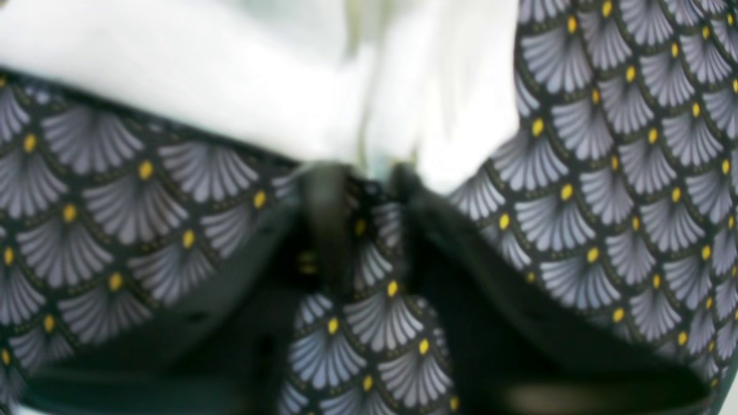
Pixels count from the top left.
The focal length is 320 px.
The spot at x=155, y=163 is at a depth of 4.3 in.
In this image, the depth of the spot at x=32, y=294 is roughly 4.2 in.
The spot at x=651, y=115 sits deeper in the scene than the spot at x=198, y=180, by 1.0 in.
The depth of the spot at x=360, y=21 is 4.2 in.
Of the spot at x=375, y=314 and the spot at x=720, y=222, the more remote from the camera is the spot at x=720, y=222.
